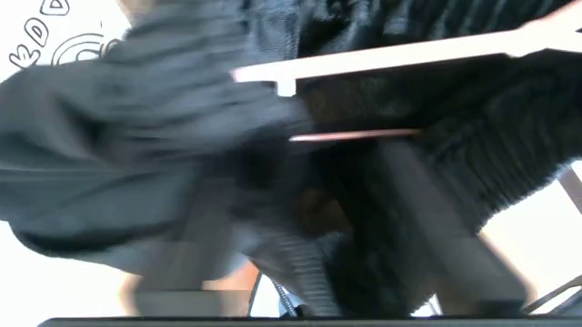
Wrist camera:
depth separation the spot at pixel (85, 49) to the spot at pixel (546, 236) (centimeters): 85
depth separation the spot at pixel (47, 16) to the spot at pixel (566, 263) (centimeters): 89
depth separation the spot at pixel (23, 24) to the spot at pixel (71, 45) (centimeters): 7
3D distance between the spot at pixel (71, 45) and the spot at pixel (47, 16) (centimeters): 5
